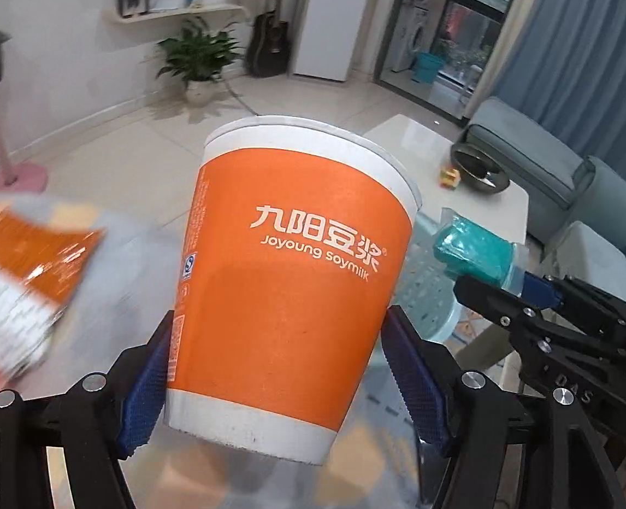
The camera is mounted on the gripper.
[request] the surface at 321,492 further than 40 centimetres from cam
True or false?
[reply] false
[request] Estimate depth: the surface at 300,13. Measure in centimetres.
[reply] ~209.7 centimetres
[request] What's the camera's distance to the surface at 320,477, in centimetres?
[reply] ~15.9 centimetres
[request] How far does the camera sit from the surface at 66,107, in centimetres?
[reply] ~124.4 centimetres
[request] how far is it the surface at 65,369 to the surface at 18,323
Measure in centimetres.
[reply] ~4.5 centimetres
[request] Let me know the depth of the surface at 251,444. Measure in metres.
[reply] ~0.076 metres
